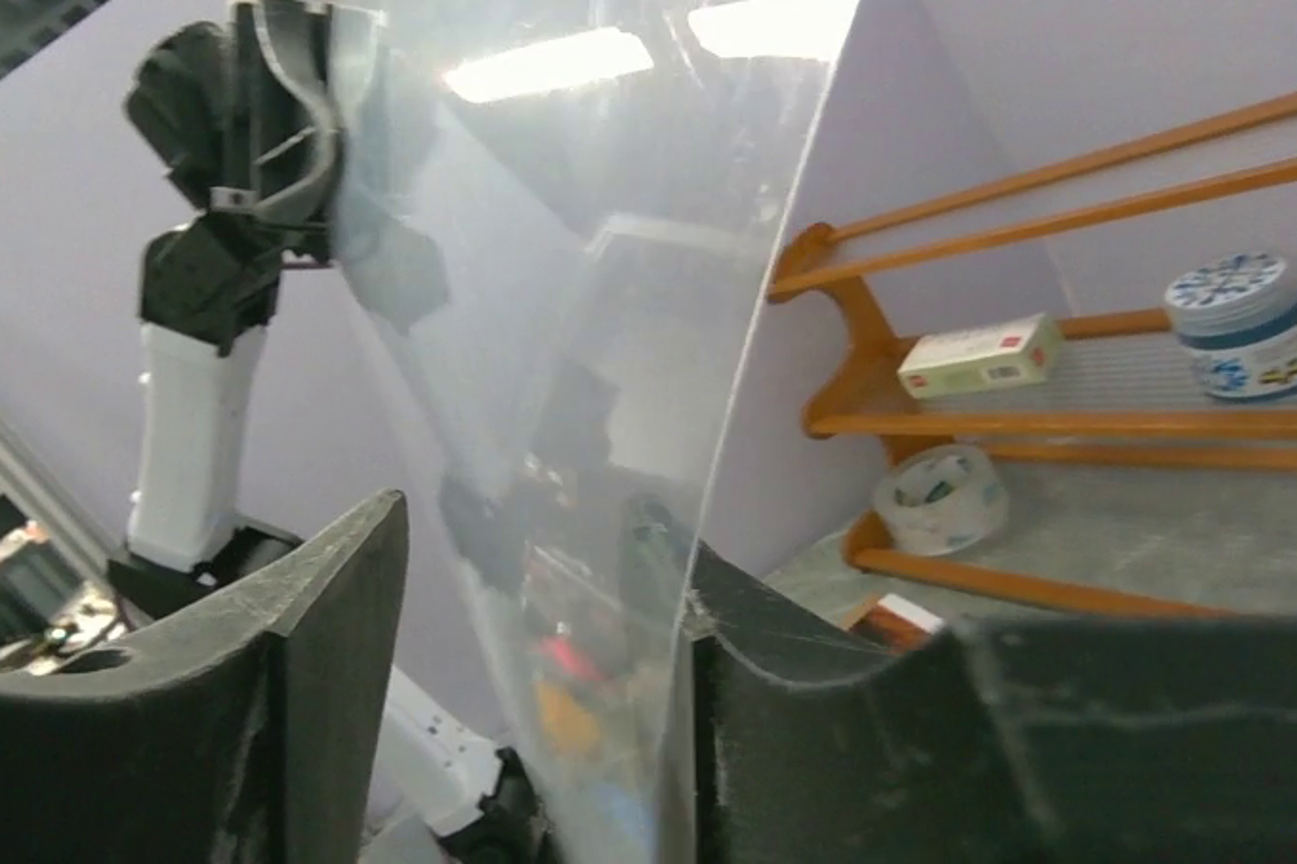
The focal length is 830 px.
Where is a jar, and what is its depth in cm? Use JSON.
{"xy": [1242, 315], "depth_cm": 47.0}
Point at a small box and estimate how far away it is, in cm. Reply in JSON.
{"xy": [994, 357], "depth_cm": 65.2}
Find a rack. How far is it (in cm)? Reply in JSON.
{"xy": [1152, 426], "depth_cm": 51.9}
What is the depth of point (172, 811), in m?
0.06
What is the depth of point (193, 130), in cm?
44.6
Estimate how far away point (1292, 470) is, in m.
0.62
